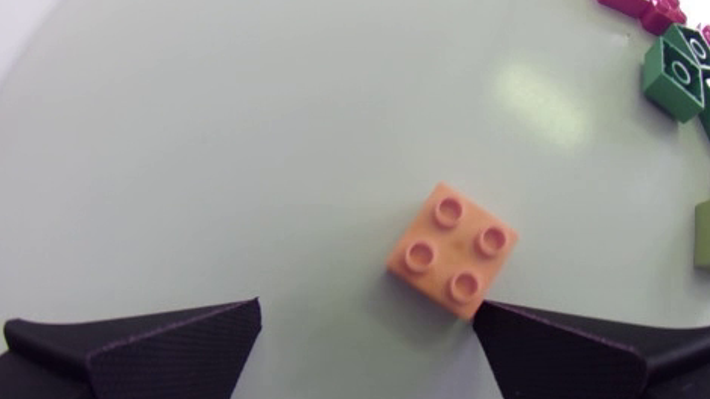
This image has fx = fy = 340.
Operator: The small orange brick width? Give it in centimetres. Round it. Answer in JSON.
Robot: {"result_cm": 3}
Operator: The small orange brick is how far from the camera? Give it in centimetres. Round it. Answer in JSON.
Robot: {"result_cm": 10}
